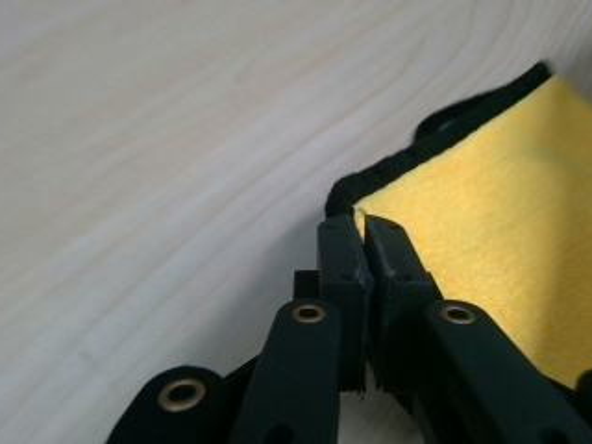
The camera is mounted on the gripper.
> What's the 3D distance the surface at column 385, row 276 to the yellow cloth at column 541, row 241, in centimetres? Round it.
12 cm
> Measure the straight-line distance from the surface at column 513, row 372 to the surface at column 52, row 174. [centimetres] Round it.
18 cm
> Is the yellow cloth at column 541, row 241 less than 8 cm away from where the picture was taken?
no
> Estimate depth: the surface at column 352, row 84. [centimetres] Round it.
21 cm
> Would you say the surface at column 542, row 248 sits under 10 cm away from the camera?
no
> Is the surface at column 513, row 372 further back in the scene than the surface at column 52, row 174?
no
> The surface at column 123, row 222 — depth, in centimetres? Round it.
16 cm
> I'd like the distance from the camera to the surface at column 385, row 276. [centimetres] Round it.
8 cm
